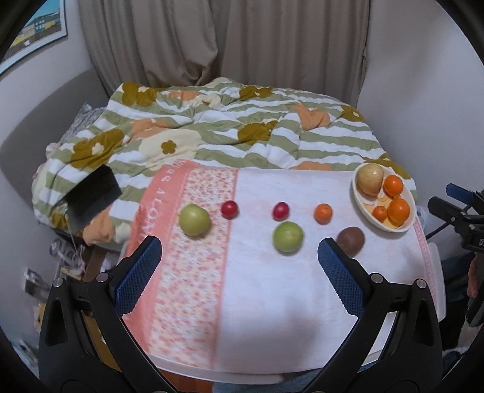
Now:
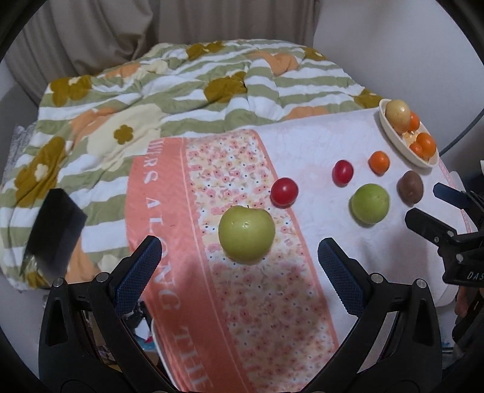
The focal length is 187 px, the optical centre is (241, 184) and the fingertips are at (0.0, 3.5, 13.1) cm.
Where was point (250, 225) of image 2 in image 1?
[196, 215]
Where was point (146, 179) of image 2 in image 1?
[163, 179]
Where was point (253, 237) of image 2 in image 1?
[195, 222]
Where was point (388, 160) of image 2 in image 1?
[331, 212]
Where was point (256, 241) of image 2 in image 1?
[195, 225]
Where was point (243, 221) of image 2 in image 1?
[191, 210]
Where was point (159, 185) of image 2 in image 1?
[168, 184]
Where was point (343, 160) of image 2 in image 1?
[283, 202]
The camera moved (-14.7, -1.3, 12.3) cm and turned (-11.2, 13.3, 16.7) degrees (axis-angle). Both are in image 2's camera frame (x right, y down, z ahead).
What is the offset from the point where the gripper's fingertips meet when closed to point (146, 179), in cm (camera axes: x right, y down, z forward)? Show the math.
In image 1: (163, 179)
Lens distortion: small
With the camera's turn undone = (163, 179) rotated by (11.2, -13.3, -16.7) degrees = (101, 172)
Shift in x = 101 - 146 = -45 px
Pixels from centre = 101 - 241 = -140 px
Depth = (focal length * move right - pixels from centre * move ahead) / shift = (187 * (-14.7) - (-140) * 12.3) / (-45) = (-2748.9 - (-1722)) / (-45) = -1026.9 / (-45) = 22.8 cm
Right of the camera ~ -12.6 cm
Down from the camera ~ -0.8 cm
From the fingertips = (right, down, depth) - fingertips = (-12.6, -0.8, 22.8) - (0.0, 3.5, 13.1) = (-12.6, -4.3, 9.7) cm
Would closing now pinch that exact spot? no
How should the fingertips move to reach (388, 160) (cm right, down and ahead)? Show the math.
In image 1: (331, 212)
Lens distortion: too large to triangulate
Depth by eye ~ 22.6 cm
Right of the camera ~ 23.4 cm
Down from the camera ~ -3.9 cm
From the fingertips = (right, down, depth) - fingertips = (23.4, -3.9, 22.6) - (0.0, 3.5, 13.1) = (23.4, -7.4, 9.5) cm
Would closing now pinch that exact spot? no
